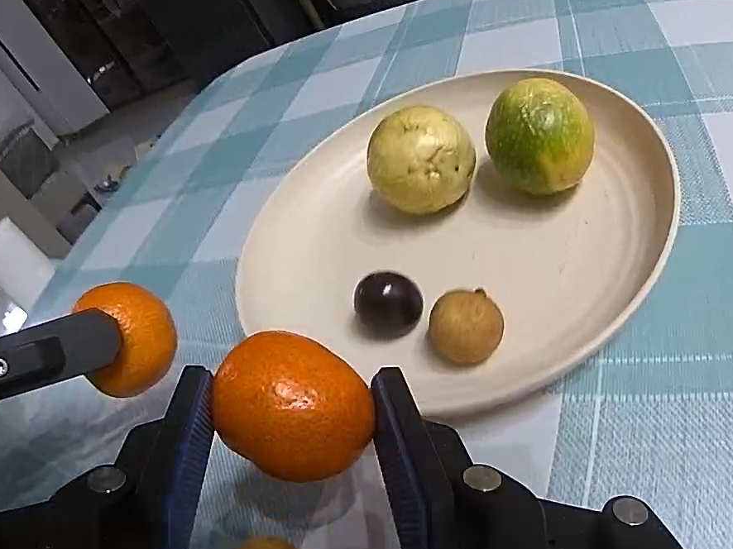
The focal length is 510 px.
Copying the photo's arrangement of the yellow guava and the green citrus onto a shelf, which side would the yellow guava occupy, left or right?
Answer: left
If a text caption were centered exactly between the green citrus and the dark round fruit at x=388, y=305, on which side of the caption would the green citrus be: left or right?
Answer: right
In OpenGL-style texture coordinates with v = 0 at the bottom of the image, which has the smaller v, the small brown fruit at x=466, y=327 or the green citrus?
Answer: the small brown fruit
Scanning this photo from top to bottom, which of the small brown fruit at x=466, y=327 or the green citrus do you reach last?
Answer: the small brown fruit
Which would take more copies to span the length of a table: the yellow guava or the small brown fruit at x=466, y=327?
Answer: the small brown fruit
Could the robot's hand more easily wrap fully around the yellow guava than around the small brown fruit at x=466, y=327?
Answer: no
